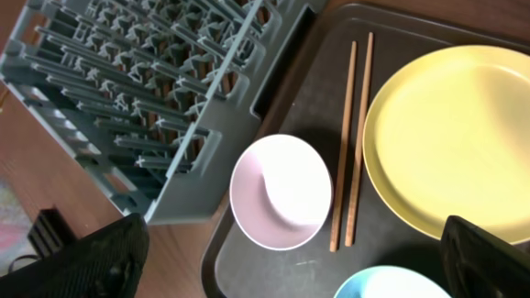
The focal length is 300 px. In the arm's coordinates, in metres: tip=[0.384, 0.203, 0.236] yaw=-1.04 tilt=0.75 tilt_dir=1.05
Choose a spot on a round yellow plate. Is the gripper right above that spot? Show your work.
Round yellow plate: at (475, 137)
Going straight down, the gripper lands at: (388, 208)
Error right in the picture ≈ 0.085 m
Error up in the picture ≈ 0.068 m
Picture right, in the arm's axes = (cos(yaw), sin(yaw)) = (cos(-1.04), sin(-1.04)) = (0.506, -0.862)
Picture up, in the arm's axes = (-sin(yaw), cos(yaw)) = (0.862, 0.506)
Move = error right × picture right + error up × picture up = 0.085 × (0.506, -0.862) + 0.068 × (0.862, 0.506) = (0.102, -0.039) m
Target = tip + move = (0.384, 0.203) + (0.102, -0.039) = (0.486, 0.164) m
Length of the move = √(0.102² + (-0.039)²) = 0.109 m
Lined up (within 0.02 m)? 0.109 ≥ 0.02, so no
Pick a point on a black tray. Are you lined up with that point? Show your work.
Black tray: at (248, 270)
Going straight down, the gripper lands at: (388, 208)
Error right in the picture ≈ -0.170 m
Error up in the picture ≈ -0.079 m
Picture right, in the arm's axes = (cos(yaw), sin(yaw)) = (cos(-1.04), sin(-1.04)) = (0.506, -0.862)
Picture up, in the arm's axes = (-sin(yaw), cos(yaw)) = (0.862, 0.506)
Move = error right × picture right + error up × picture up = -0.170 × (0.506, -0.862) + (-0.079) × (0.862, 0.506) = (-0.154, 0.107) m
Target = tip + move = (0.384, 0.203) + (-0.154, 0.107) = (0.230, 0.310) m
Length of the move = √((-0.154)² + 0.107²) = 0.188 m
Lined up (within 0.02 m)? 0.188 ≥ 0.02, so no
